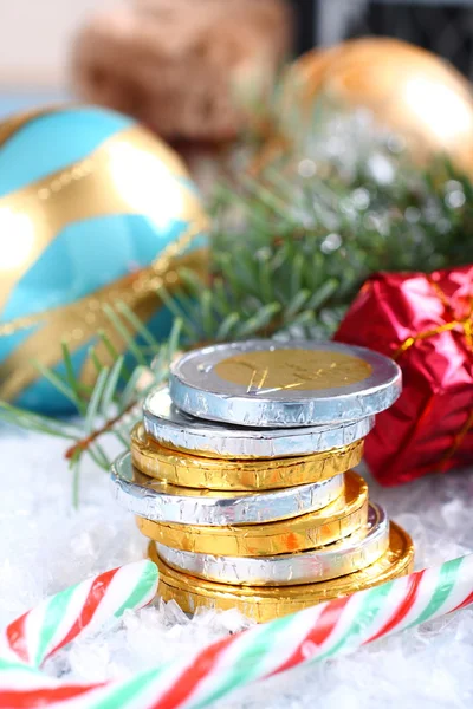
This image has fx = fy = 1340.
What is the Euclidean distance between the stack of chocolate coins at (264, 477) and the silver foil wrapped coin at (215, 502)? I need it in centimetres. 0.8 cm
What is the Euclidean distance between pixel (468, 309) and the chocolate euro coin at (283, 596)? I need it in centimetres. 6.7 cm
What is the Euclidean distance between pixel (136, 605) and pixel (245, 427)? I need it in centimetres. 3.0 cm
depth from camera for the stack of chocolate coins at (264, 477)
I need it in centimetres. 19.3 cm
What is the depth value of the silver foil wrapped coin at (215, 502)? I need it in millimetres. 191 mm
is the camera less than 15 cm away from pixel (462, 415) no
